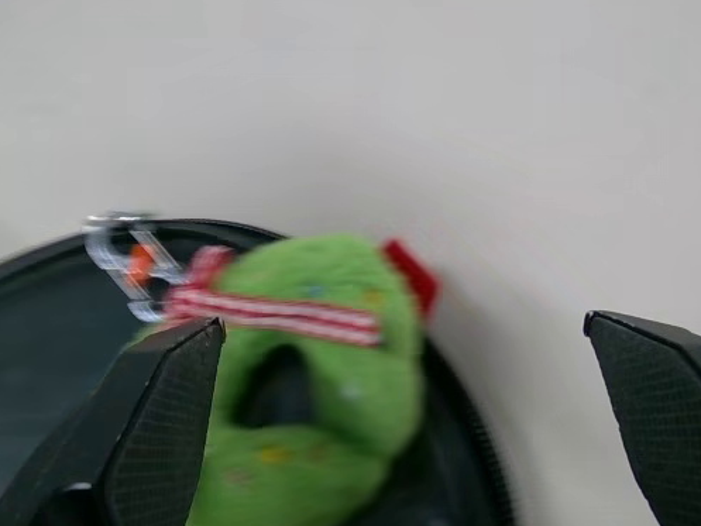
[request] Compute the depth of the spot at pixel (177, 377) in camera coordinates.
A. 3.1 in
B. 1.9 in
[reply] A
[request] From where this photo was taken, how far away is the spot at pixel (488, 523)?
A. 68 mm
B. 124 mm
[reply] B
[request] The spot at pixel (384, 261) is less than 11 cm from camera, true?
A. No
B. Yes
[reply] A
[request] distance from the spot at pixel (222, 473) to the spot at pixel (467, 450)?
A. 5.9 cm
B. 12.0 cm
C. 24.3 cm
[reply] A
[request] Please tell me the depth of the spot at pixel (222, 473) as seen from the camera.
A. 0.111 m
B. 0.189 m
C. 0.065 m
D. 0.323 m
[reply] A
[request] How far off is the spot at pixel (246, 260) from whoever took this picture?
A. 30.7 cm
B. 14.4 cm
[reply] B
